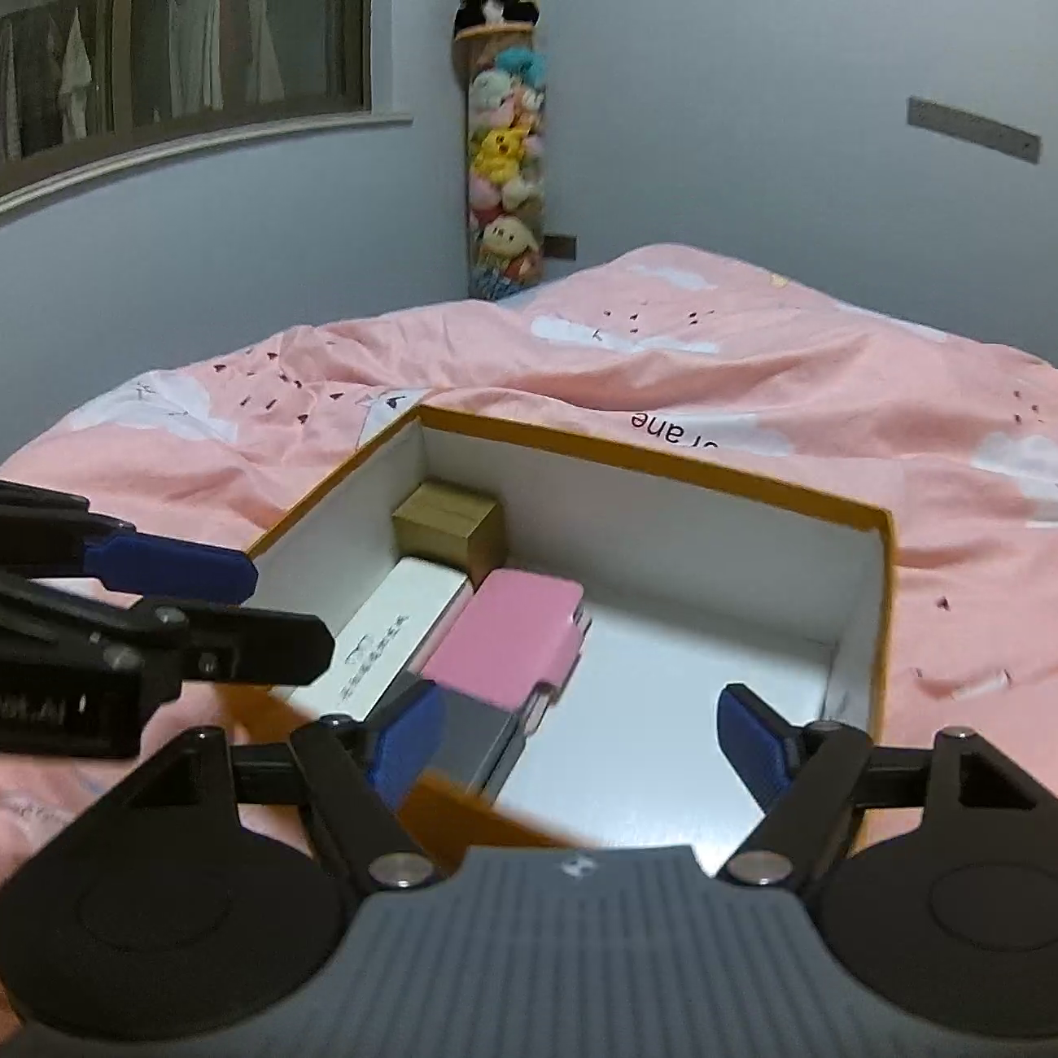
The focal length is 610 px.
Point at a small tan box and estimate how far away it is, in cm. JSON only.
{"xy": [447, 526], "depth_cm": 37.2}
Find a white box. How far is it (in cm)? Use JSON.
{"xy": [398, 631], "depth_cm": 34.4}
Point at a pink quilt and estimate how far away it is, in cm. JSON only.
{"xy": [1000, 530], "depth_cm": 42.6}
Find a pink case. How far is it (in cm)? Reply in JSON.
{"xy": [512, 644], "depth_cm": 34.9}
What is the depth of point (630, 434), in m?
0.510
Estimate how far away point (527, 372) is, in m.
0.561
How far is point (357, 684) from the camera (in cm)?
31.7
